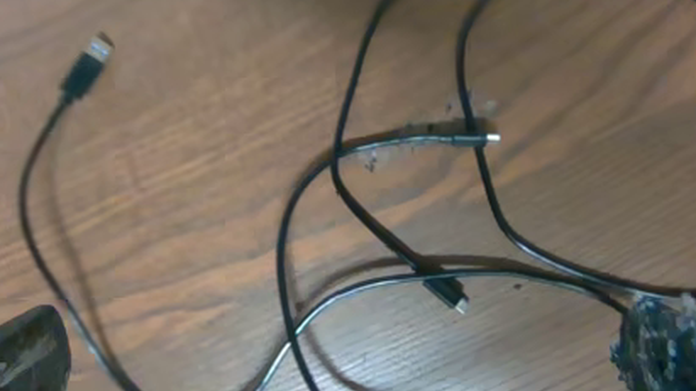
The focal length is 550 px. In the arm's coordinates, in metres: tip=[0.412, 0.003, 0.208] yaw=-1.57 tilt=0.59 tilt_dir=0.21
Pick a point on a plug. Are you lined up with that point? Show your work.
Plug: at (93, 49)
Where the gripper would land: (388, 288)
Offset right in the picture ≈ -0.182 m
Offset up in the picture ≈ 0.142 m
Picture right, in the arm's axes = (cos(yaw), sin(yaw)) = (cos(-1.57), sin(-1.57)) = (0.001, -1.000)
Picture up, in the arm's axes = (-sin(yaw), cos(yaw)) = (1.000, 0.001)
Move = offset right × picture right + offset up × picture up = -0.182 × (0.001, -1.000) + 0.142 × (1.000, 0.001) = (0.142, 0.182) m
Goal = tip + move = (0.412, 0.003) + (0.142, 0.182) = (0.554, 0.185) m
Length of the move = √(0.142² + 0.182²) = 0.231 m
Lined up (within 0.02 m)? 0.231 ≥ 0.02, so no
